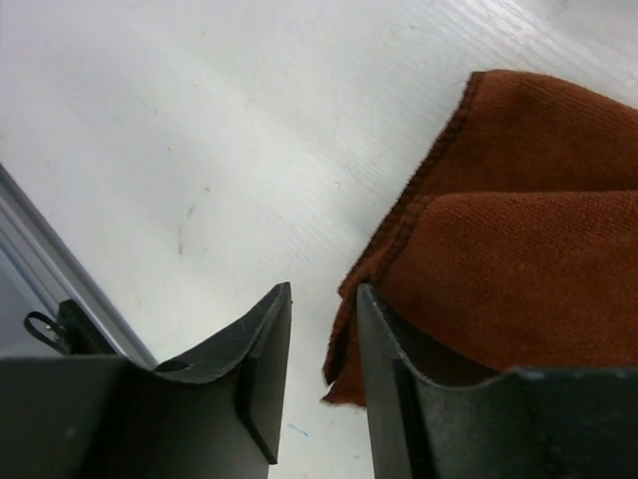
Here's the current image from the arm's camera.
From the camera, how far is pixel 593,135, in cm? The depth is 12.5 centimetres.
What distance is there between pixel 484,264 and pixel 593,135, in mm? 54 millimetres or so.
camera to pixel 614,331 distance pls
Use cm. 13.0 centimetres from the camera.
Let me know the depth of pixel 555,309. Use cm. Depth: 13.6 centimetres.
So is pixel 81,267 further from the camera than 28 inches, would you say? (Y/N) N
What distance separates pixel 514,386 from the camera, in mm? Estimated at 35 millimetres.
